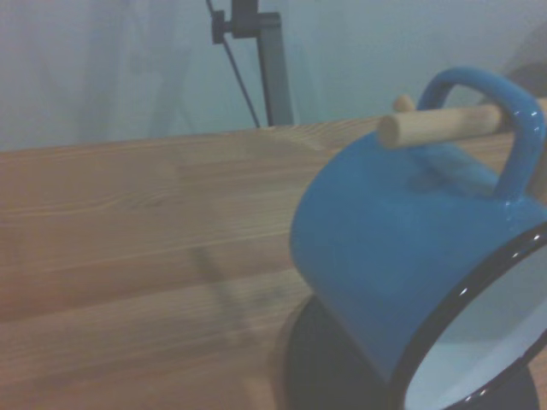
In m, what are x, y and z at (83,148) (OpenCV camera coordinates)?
(-0.160, -0.051, 0.450)

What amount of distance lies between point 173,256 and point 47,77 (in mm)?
447

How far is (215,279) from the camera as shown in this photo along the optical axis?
371 millimetres

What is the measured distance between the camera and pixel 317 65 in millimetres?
822

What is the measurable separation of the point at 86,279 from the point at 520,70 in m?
0.876

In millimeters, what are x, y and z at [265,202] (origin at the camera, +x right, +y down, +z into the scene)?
(-5, -5, 429)

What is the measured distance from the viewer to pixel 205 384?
31.8 centimetres

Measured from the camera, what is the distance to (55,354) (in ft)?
1.053

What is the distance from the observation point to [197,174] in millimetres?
443

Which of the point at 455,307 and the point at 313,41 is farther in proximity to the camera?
the point at 313,41

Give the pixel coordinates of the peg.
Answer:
(444, 124)

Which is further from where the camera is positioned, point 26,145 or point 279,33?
point 26,145

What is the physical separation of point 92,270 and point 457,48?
28.89 inches

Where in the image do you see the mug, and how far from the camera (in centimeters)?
[394,239], 19.9 centimeters

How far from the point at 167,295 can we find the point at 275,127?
21.1 cm

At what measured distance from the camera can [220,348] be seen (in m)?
0.335

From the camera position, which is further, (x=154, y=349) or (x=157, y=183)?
(x=157, y=183)

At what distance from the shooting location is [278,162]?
0.465 metres

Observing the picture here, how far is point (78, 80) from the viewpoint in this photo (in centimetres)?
71.9
